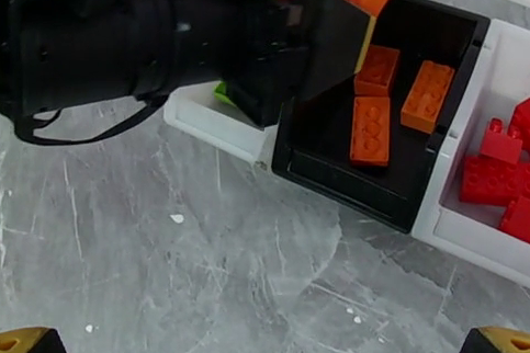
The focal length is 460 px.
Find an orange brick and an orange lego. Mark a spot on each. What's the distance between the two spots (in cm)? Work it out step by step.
Orange brick: at (370, 134), depth ≈ 37.5 cm
Orange lego: at (373, 80), depth ≈ 39.7 cm
Gap in the image plane ≈ 4.8 cm
Depth gap = 39.7 − 37.5 = 2.2 cm
Distance = √(gap in the image plane² + depth gap²) = √(4.8² + 2.2²) = 5.3 cm
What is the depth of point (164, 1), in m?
0.179
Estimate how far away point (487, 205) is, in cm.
32.7
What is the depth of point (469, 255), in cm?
28.3
